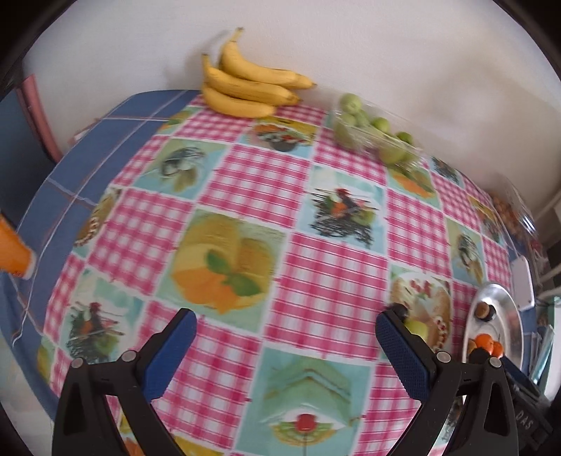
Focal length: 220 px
### quick check: the spot at pixel <426, 107> or the tablecloth at pixel <245, 182> closer to cam?
A. the spot at pixel <426, 107> B. the tablecloth at pixel <245, 182>
B

### Range to the spot at pixel <414, 289>?
A. 46.9 centimetres B. 23.4 centimetres C. 11.6 centimetres D. 94.1 centimetres
B

### How far is the spot at pixel <444, 178> from where the picture was taken?
A. 18.9 centimetres B. 36.2 centimetres C. 9.9 centimetres D. 5.1 centimetres
B

### farther from camera: the spot at pixel <227, 199> or the spot at pixel <305, 158>?
A. the spot at pixel <227, 199> B. the spot at pixel <305, 158>
B

### What is the depth value of the spot at pixel <371, 71>?
A. 16.6 centimetres B. 29.7 centimetres
B

